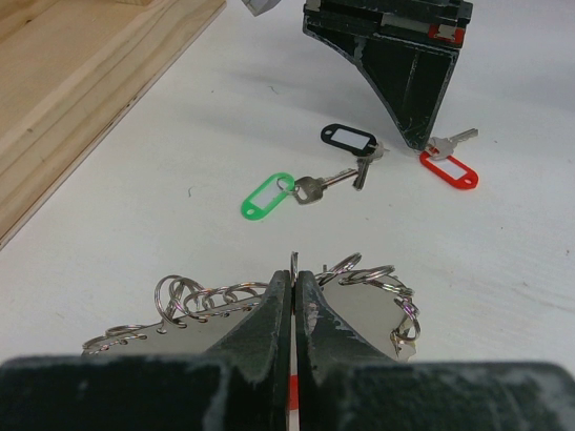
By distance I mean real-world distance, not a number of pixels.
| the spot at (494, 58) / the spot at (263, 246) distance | 11.4 inches |
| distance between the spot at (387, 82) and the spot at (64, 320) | 10.3 inches |
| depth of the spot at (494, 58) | 15.1 inches |
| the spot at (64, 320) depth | 10.4 inches |
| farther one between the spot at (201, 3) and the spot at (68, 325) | the spot at (201, 3) |
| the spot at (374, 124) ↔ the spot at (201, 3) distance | 9.7 inches |
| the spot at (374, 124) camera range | 13.6 inches |
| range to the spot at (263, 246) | 11.1 inches |
